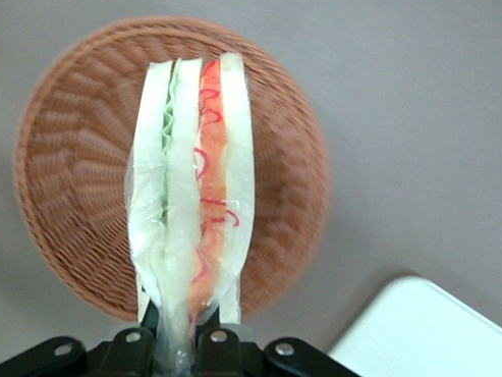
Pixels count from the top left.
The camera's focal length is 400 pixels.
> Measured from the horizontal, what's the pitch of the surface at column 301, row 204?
roughly 58 deg
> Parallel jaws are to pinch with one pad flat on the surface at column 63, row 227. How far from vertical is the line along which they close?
roughly 58 deg
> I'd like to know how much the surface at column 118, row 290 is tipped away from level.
roughly 53 deg
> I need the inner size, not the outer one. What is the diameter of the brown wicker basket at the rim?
roughly 26.9 cm
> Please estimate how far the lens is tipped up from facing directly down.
roughly 13 deg
